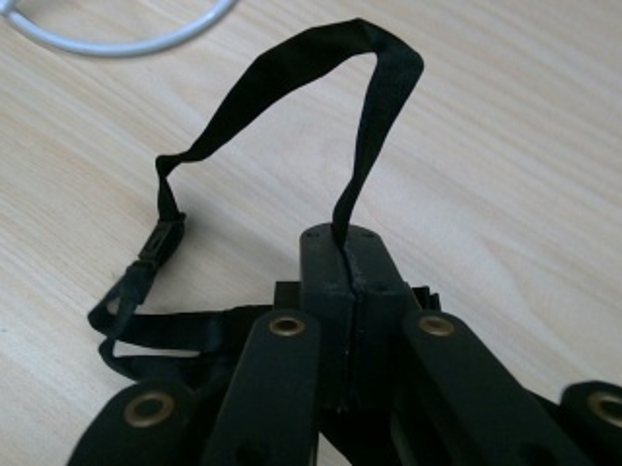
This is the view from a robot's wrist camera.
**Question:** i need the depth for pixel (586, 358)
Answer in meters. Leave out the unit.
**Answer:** 0.19

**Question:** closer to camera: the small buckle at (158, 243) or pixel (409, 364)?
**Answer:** pixel (409, 364)

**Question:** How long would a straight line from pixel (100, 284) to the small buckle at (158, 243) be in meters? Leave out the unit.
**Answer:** 0.03

